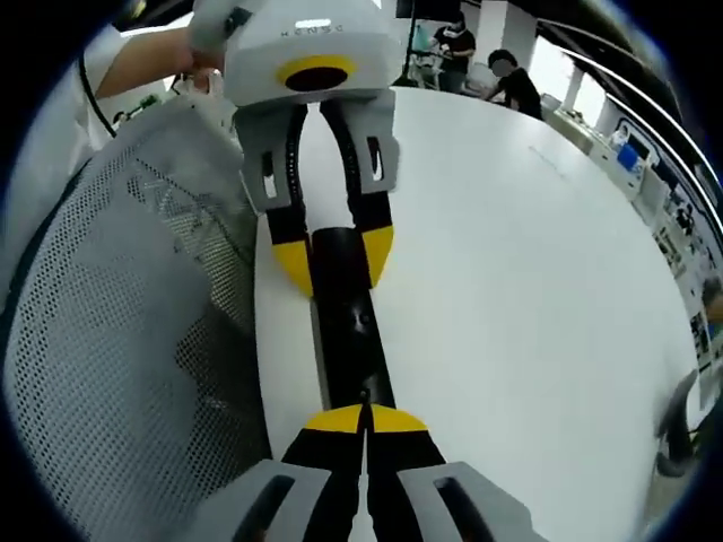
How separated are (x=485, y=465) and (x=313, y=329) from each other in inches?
6.11

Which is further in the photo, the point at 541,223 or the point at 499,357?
the point at 541,223

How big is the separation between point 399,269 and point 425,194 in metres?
0.11

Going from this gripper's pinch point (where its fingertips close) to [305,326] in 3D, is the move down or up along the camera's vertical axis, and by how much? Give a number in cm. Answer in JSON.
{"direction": "up", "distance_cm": 2.9}

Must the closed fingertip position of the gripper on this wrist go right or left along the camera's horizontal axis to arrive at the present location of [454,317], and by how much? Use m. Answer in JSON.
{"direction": "right", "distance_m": 0.057}

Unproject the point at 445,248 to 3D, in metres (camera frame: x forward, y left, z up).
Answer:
(0.200, -0.073, 0.036)

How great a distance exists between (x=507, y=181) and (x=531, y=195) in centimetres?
4.2

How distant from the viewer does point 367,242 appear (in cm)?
14.6

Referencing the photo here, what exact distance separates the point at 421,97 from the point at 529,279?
617mm

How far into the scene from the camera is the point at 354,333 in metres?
0.14

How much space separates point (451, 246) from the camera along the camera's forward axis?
0.664ft

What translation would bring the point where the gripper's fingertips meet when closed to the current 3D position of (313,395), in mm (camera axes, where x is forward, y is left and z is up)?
(10, 43, -12)

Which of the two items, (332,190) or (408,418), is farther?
(332,190)

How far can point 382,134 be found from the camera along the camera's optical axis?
0.11 m

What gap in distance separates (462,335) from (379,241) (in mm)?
90

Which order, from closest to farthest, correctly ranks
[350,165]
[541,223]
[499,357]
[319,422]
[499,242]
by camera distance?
1. [319,422]
2. [350,165]
3. [499,357]
4. [499,242]
5. [541,223]

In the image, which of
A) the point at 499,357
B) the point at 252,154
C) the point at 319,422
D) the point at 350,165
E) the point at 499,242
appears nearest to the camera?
the point at 319,422

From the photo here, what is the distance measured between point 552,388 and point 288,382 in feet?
0.67

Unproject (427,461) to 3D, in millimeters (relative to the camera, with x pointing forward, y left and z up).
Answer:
(57, -20, -53)

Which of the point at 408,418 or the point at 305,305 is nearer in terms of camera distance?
the point at 408,418

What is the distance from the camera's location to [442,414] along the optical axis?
0.13 m

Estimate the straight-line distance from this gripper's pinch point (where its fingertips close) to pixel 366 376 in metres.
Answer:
0.01

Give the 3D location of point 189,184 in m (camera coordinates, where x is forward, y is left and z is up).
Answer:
(0.186, 0.186, 0.112)

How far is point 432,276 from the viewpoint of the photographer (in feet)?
0.61

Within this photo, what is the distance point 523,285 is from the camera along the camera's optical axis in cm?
18.5

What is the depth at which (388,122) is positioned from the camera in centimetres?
10.8

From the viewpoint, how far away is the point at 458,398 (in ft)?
0.45
